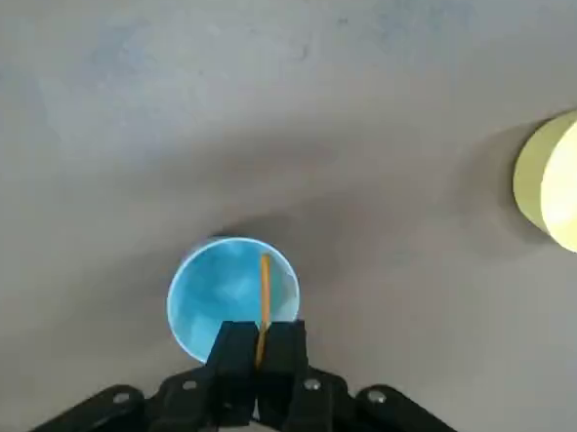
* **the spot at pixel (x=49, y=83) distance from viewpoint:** 24 centimeters.
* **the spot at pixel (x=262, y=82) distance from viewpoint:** 27 centimeters.
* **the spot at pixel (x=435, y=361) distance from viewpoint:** 36 centimeters.
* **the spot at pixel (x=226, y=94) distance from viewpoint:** 26 centimeters.
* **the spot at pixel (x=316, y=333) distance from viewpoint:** 33 centimeters.
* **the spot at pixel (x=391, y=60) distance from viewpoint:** 28 centimeters.
